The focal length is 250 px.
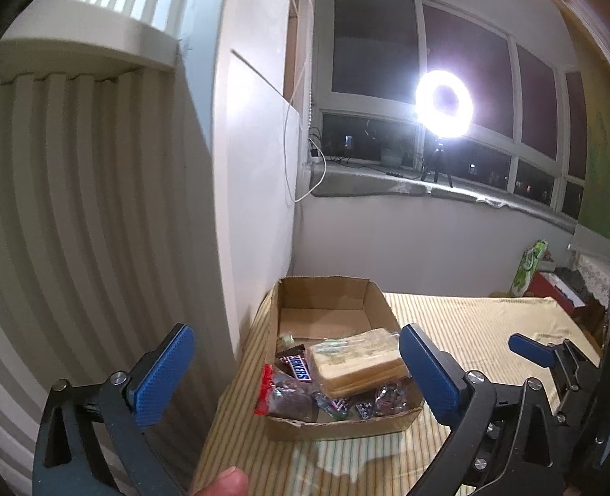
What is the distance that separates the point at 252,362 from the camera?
0.294m

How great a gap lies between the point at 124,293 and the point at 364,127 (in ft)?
4.940

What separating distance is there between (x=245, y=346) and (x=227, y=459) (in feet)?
0.563

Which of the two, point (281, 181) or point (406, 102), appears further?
point (406, 102)

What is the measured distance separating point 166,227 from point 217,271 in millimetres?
65

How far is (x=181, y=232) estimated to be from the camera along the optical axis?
0.206m

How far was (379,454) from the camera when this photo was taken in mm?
176

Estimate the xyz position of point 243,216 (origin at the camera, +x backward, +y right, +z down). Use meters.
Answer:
(-0.296, -0.076, -0.039)

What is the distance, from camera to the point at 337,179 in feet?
2.571

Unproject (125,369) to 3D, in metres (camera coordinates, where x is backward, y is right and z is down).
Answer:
(-0.220, -0.226, 0.152)

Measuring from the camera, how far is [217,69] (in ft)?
0.484

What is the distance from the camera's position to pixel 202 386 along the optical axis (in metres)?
0.309

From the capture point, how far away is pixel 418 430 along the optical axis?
19.9 centimetres

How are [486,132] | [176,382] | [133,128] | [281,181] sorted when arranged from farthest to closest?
[486,132], [281,181], [133,128], [176,382]

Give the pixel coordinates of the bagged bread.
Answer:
(357, 362)

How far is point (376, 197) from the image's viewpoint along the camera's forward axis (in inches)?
31.17

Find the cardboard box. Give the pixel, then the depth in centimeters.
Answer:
[325, 292], 40.1 centimeters

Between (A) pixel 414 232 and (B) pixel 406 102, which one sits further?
(B) pixel 406 102

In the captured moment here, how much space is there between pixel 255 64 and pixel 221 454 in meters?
0.454
